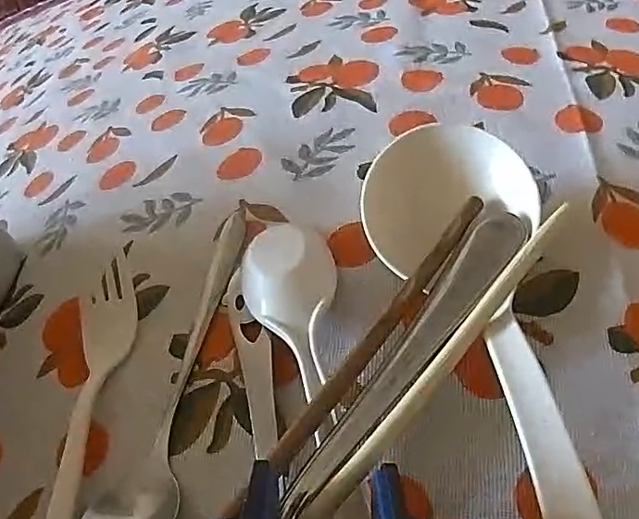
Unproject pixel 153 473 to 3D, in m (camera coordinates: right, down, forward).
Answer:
(-0.049, 0.062, 0.154)

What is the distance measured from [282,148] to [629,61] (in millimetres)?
175

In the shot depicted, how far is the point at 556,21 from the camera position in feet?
0.921

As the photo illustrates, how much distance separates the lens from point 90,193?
271 mm

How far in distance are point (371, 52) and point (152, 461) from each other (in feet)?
0.760

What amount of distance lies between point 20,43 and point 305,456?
24.85 inches

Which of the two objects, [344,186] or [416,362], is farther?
[344,186]

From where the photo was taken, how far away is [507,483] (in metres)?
0.128

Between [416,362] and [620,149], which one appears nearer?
[416,362]

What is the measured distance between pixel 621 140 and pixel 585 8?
0.136m

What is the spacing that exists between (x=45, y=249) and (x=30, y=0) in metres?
1.447

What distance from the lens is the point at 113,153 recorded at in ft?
0.956

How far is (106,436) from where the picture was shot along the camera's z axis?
0.551 ft

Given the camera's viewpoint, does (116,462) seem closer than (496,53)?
Yes

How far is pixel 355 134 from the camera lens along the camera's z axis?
24.2 cm

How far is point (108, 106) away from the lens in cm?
33.8

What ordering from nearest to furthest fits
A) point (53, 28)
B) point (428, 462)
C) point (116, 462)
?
point (428, 462) < point (116, 462) < point (53, 28)

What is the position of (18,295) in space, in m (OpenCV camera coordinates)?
(-0.136, 0.012, 0.233)

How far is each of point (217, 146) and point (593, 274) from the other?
0.576 feet

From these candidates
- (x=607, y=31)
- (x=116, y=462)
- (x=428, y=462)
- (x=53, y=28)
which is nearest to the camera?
(x=428, y=462)

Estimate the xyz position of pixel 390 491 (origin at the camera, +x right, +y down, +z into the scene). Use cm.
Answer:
(1.4, 4.4, 10.2)

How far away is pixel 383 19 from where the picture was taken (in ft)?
1.047

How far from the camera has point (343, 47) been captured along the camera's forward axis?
0.999 feet
